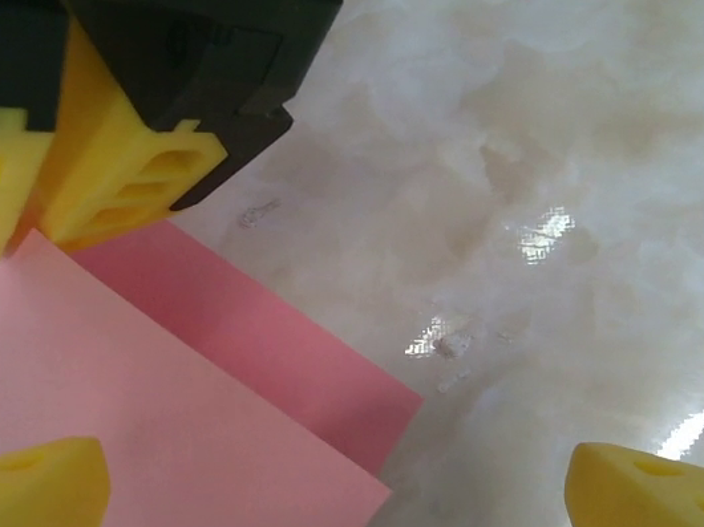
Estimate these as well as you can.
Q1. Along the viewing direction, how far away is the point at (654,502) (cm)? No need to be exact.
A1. 7

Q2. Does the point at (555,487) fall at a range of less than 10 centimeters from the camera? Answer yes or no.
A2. no

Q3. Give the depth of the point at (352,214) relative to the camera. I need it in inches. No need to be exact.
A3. 6

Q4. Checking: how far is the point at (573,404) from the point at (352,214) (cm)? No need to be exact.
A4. 8

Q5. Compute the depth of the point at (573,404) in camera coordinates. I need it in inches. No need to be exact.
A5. 6

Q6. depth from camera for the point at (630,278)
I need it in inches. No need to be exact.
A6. 6

